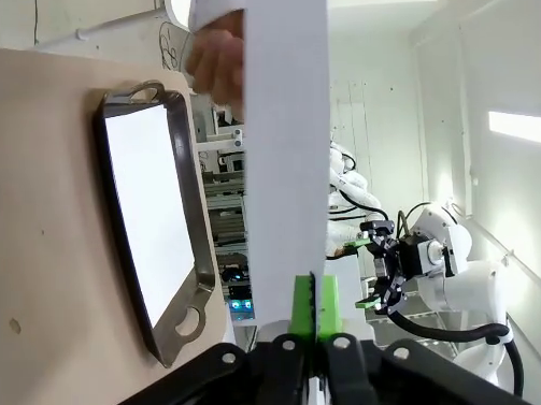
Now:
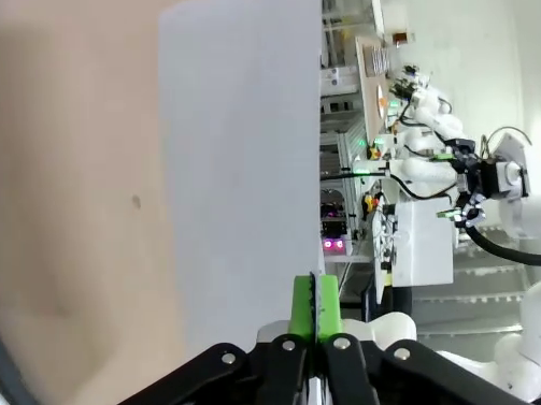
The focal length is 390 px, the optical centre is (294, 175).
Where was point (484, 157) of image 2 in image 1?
[402, 235]
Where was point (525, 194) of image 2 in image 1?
[450, 274]
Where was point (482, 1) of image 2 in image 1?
[387, 56]
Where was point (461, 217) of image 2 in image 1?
[382, 304]
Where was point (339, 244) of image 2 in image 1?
[248, 305]
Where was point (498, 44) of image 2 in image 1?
[402, 98]
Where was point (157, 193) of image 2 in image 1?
[39, 310]
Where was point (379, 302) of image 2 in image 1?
hidden
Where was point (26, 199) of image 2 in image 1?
out of view
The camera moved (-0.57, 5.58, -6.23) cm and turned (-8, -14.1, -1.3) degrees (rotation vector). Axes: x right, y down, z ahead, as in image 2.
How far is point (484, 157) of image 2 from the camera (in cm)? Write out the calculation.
Match in image 1: (402, 235)
Lens distortion: too large to triangulate
Estimated depth ≈ 66.0 cm
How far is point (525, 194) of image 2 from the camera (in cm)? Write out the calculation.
Match in image 1: (450, 274)
Lens distortion: too large to triangulate
Estimated depth ≈ 60.0 cm
